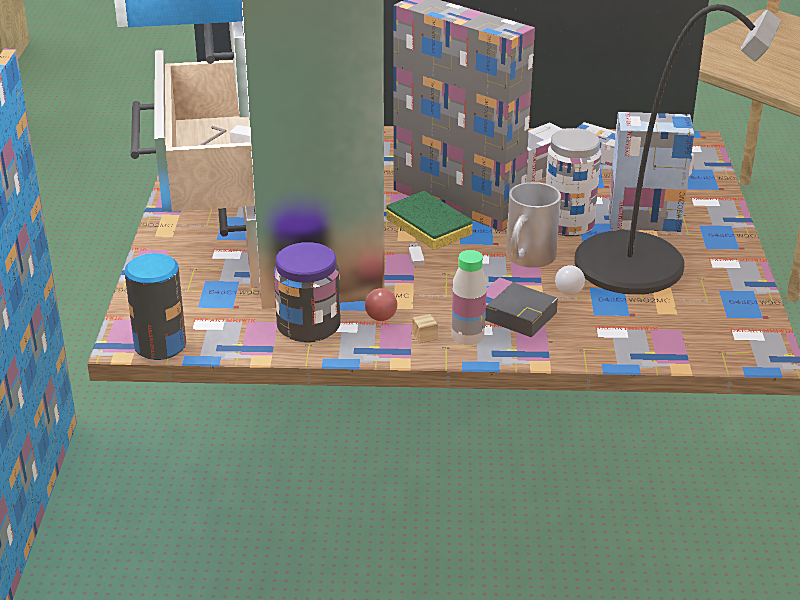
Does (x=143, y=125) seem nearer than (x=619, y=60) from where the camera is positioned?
No

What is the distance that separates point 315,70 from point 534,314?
1.379 ft

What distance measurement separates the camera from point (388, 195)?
207.3 centimetres

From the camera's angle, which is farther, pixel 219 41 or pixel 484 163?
pixel 219 41

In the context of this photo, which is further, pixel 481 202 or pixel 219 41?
pixel 219 41

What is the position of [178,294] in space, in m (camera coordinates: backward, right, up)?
(-1.686, -0.274, 0.007)

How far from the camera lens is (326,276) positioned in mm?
1705

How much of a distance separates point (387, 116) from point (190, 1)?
0.994m

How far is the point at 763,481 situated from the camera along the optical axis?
252.0 centimetres

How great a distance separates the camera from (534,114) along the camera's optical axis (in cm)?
255.4

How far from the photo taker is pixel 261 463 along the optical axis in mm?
2558

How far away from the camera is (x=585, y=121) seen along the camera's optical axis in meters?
2.558

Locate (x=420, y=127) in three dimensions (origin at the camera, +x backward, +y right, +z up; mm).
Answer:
(-1993, 30, 252)

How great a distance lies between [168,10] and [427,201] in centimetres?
55.0

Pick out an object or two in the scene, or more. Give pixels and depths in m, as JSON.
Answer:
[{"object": "ball", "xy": [570, 280], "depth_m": 1.818}, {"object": "jar", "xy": [307, 292], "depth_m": 1.701}]

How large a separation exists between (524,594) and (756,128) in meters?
1.585

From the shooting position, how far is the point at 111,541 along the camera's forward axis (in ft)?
7.817

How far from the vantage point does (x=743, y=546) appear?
237.7cm
